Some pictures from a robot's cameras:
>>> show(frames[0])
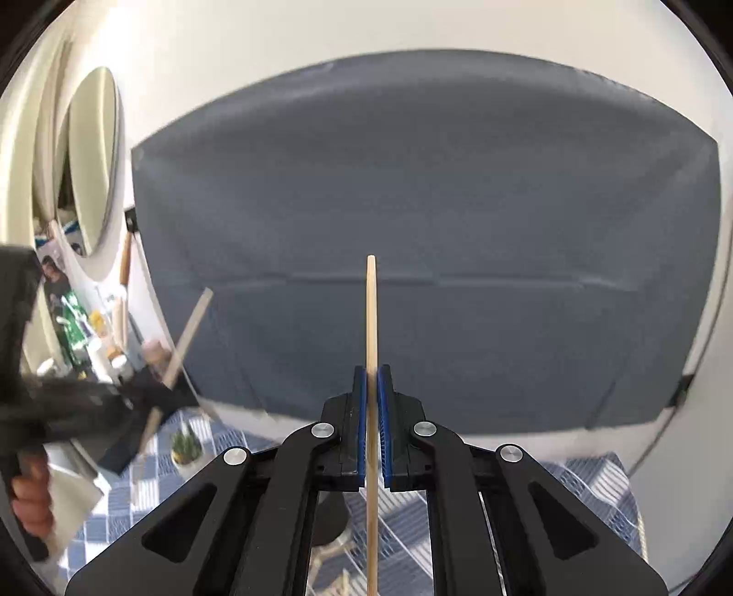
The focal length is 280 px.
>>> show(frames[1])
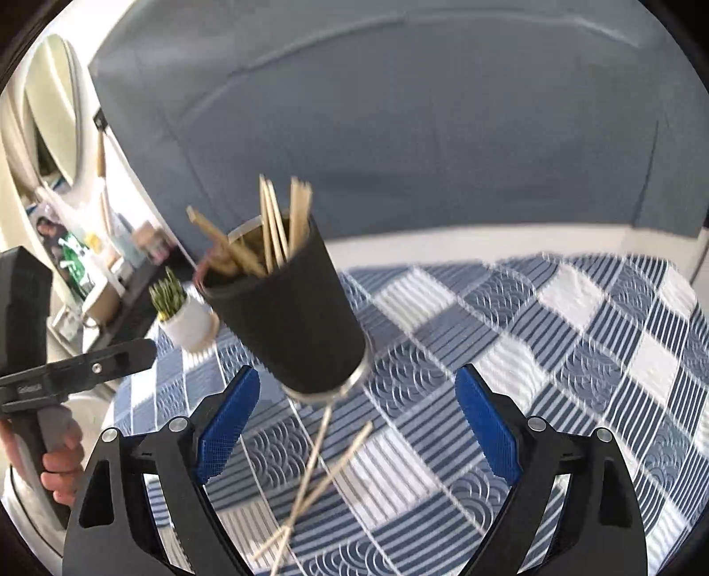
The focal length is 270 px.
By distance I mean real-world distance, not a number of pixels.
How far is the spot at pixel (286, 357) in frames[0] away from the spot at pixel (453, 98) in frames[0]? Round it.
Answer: 47 centimeters
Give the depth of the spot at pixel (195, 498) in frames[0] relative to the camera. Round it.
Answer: 5 centimeters
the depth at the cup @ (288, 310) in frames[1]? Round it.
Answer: 19 centimeters
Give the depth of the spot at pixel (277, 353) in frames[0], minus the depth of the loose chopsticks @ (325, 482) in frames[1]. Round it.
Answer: 27 centimeters
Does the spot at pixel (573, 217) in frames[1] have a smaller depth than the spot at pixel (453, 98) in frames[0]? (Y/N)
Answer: N
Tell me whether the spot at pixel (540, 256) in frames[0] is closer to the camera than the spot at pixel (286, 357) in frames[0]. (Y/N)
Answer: Y
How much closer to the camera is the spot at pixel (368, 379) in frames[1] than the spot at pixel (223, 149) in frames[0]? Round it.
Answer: 7 centimeters
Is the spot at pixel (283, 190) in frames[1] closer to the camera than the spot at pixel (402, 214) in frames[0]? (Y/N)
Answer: N
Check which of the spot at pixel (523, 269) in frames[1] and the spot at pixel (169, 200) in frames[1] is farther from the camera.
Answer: the spot at pixel (169, 200) in frames[1]
